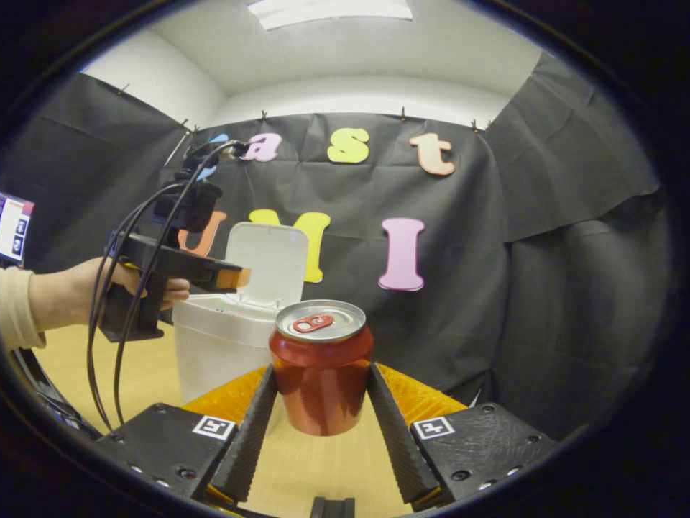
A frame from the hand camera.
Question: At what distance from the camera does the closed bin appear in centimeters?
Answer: I can't see the closed bin here.

Question: In this photo, does the can at (321, 367) lie less than 20 centimetres from the point the shot was taken from?
Answer: yes

Question: At which pixel can you see the bin, and how far away, in centimeters?
Answer: (220, 346), 29 centimetres

